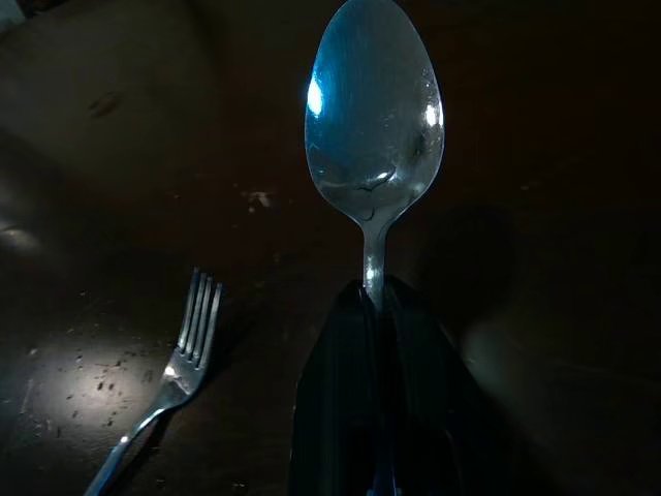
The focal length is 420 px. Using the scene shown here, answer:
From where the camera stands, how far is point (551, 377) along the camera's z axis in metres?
0.11

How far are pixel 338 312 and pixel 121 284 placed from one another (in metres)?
0.15

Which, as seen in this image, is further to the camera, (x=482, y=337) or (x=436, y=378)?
(x=482, y=337)

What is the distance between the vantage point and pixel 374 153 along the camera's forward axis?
0.391 feet

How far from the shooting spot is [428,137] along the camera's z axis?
117 millimetres

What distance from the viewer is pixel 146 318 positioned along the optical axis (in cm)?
18.0

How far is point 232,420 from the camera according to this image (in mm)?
140

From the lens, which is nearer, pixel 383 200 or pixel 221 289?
pixel 383 200

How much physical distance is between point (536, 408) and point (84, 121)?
0.34 m

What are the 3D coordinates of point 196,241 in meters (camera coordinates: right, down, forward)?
(-0.061, 0.000, 0.192)

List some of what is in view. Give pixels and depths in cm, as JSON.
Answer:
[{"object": "fork", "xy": [165, 386], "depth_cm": 15.6}]

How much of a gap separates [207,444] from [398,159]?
0.367 feet

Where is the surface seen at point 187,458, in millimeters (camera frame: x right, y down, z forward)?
(-48, 73, 139)

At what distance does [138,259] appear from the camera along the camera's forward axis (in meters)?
0.20

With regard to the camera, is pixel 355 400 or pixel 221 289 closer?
pixel 355 400

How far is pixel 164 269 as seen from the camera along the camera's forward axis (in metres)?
0.19

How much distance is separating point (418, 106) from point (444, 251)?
0.166 ft

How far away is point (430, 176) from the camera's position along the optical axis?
0.12 m
